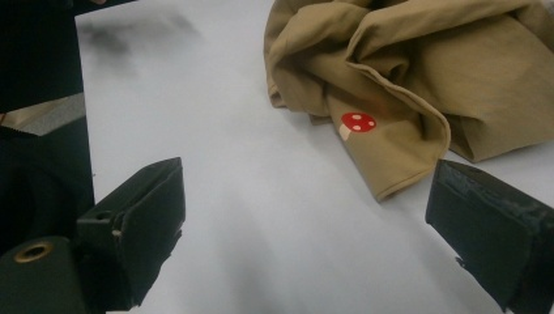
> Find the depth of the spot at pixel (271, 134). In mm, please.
Estimated at 222 millimetres.
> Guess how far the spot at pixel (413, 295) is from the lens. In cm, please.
It's roughly 13.3 centimetres from the lens.
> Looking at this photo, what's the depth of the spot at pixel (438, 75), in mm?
It's 149 millimetres away.
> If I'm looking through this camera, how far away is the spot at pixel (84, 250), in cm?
6.1 centimetres or so.
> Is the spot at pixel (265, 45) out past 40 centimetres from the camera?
no
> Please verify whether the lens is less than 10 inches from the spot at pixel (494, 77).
yes
